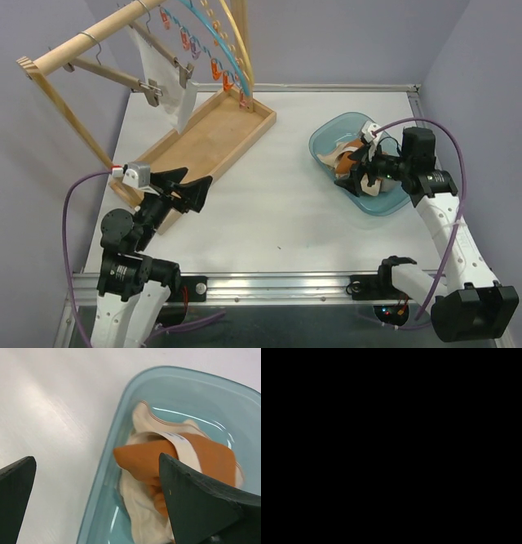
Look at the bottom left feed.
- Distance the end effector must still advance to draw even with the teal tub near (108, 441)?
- 109 millimetres
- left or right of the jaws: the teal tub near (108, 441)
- right
